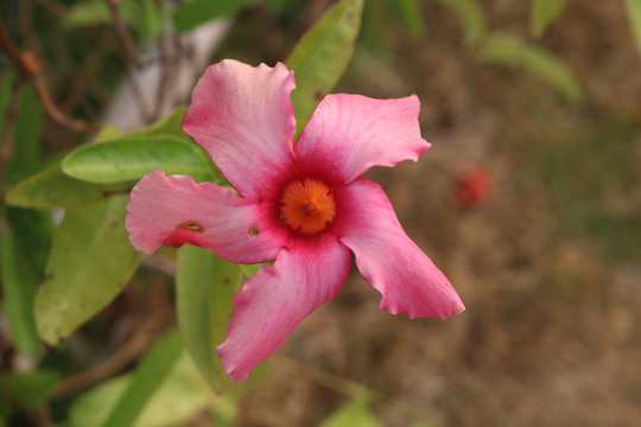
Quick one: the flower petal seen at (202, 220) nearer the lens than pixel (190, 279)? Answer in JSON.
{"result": true}

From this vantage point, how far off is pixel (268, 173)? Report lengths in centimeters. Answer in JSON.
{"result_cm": 19.5}

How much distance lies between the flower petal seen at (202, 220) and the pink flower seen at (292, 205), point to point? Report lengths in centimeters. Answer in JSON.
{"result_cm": 2.5}

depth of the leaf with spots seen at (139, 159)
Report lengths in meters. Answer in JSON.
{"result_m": 0.203}

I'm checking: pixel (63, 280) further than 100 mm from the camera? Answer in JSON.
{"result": true}

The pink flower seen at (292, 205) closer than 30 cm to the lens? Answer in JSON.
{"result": true}

